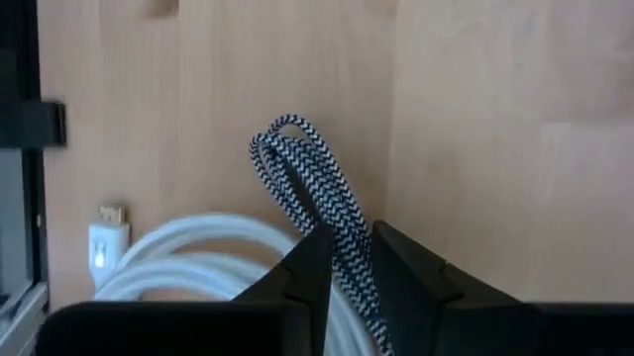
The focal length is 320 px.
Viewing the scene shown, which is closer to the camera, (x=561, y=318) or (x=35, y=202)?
(x=561, y=318)

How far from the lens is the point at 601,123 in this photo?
9.8 cm

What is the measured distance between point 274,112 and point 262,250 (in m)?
0.059

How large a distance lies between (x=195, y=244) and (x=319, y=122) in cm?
8.3

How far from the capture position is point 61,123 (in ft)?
0.553

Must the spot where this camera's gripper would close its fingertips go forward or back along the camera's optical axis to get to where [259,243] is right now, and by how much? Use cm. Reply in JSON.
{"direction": "forward", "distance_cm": 3.0}

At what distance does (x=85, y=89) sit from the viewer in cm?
16.5

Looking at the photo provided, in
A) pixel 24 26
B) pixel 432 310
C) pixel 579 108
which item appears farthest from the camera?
pixel 24 26

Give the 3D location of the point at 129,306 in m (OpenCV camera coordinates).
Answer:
(-0.021, 0.014, 0.036)

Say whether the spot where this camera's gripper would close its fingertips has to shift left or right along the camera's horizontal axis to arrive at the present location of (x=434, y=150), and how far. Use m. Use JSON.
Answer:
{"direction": "right", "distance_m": 0.031}

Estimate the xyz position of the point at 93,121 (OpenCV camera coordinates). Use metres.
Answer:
(-0.116, -0.031, 0.165)

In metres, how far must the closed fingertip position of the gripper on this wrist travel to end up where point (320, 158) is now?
0.029

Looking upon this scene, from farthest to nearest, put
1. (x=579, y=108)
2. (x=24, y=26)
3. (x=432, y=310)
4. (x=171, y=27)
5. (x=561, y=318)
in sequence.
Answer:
(x=24, y=26) > (x=171, y=27) > (x=579, y=108) > (x=432, y=310) > (x=561, y=318)

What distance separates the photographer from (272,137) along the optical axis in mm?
119

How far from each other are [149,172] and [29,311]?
109 mm

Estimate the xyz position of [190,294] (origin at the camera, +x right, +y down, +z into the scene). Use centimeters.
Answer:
(-6.0, 5.4, 15.2)

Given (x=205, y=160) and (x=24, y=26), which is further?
(x=24, y=26)

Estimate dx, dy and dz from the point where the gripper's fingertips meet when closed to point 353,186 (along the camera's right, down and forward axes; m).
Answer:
(0.003, -0.016, 0.016)

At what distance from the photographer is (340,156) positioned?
0.125 m

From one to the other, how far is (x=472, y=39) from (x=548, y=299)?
91mm

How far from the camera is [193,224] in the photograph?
0.145 meters

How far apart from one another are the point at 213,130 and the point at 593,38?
139mm

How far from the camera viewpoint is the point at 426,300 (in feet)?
0.209

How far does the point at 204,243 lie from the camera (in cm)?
14.9

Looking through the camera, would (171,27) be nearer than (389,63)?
No

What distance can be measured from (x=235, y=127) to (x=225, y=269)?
62 millimetres

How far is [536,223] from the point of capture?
0.106 meters
